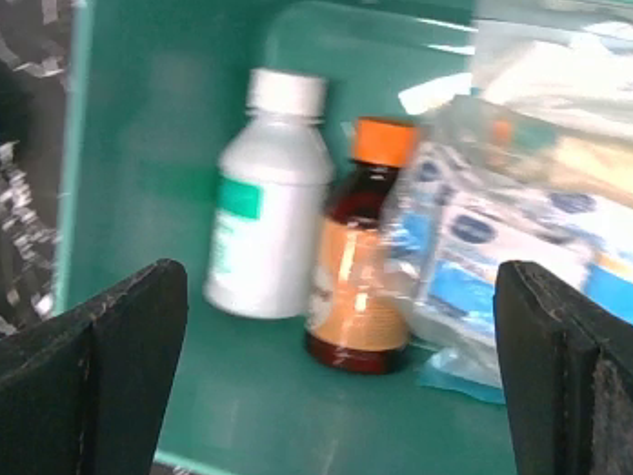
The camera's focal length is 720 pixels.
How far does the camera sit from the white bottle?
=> 0.280 meters
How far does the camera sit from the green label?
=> 0.282 meters
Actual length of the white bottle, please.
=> 0.099 meters
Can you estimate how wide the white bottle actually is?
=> 0.041 meters
